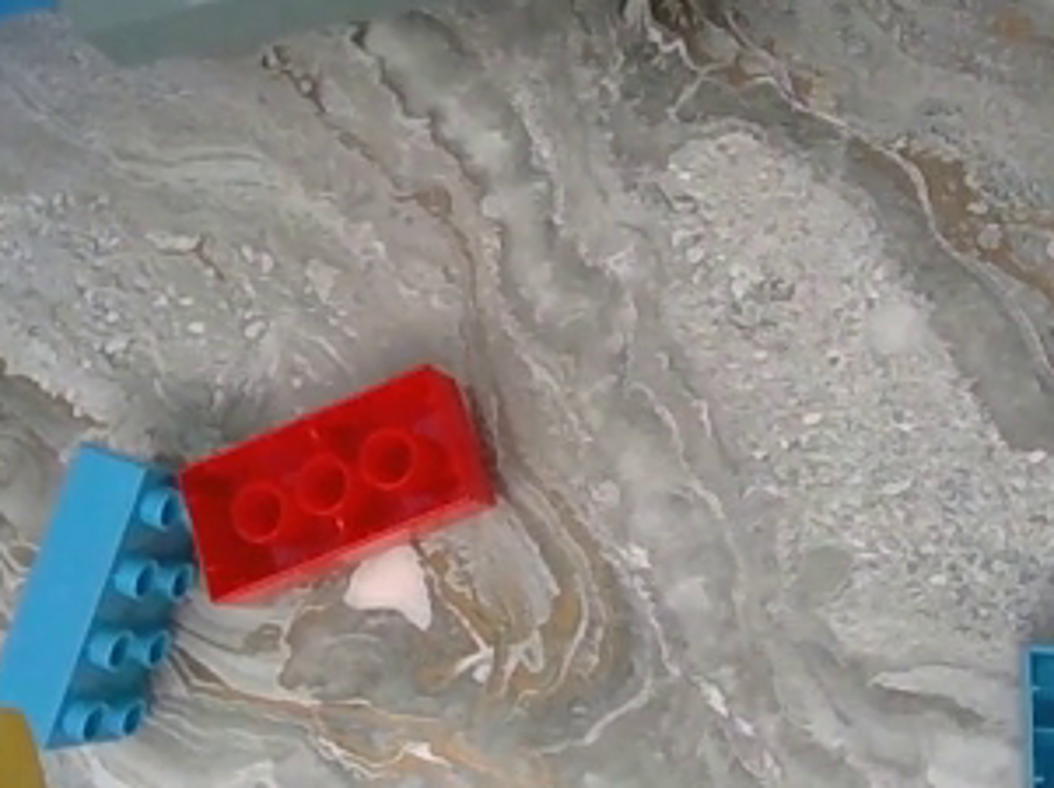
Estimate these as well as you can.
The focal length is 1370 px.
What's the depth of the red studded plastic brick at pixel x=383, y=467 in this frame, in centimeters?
Approx. 29.9 cm.
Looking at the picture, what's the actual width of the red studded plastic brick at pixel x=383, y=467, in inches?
Approx. 1.2 in.
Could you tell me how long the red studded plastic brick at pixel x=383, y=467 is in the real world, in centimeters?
Approx. 6.6 cm.
